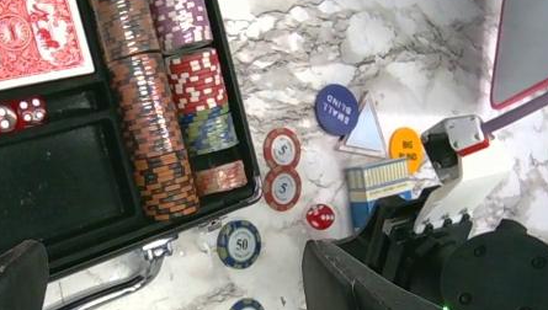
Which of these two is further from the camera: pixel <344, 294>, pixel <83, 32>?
pixel <83, 32>
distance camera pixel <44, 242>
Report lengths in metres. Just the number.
0.324
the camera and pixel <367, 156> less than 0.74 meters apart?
Yes
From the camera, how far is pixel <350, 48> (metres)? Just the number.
0.533
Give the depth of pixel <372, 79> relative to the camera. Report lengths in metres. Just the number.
0.549
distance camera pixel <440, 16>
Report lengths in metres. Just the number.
0.627
